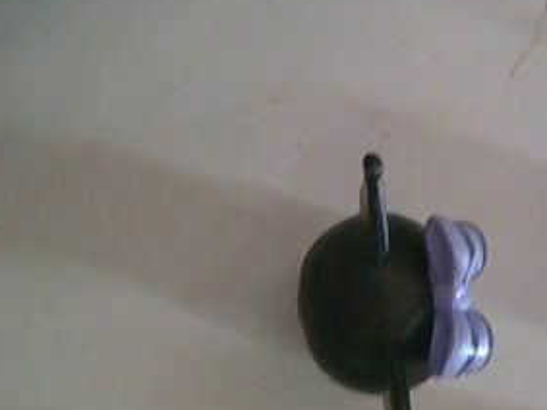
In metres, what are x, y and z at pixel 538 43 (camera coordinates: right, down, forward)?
(0.071, -0.043, 0.196)

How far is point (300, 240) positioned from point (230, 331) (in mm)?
27

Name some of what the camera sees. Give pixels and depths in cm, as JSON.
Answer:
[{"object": "purple bow", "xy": [451, 298], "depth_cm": 13.5}]

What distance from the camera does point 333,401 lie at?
180 millimetres

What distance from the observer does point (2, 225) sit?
0.184 metres

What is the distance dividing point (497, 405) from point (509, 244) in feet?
0.131

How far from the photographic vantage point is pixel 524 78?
0.194 metres

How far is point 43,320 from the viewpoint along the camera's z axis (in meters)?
0.181

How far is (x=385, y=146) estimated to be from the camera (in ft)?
0.622

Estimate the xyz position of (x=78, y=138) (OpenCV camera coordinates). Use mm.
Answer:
(-45, -16, 188)

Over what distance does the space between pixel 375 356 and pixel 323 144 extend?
6.7cm

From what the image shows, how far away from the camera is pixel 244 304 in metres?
0.183

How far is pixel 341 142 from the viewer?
0.622 ft

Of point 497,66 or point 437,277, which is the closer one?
point 437,277

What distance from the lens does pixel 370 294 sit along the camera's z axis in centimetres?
13.8

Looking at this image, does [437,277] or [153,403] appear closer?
[437,277]

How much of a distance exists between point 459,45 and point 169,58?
74 millimetres
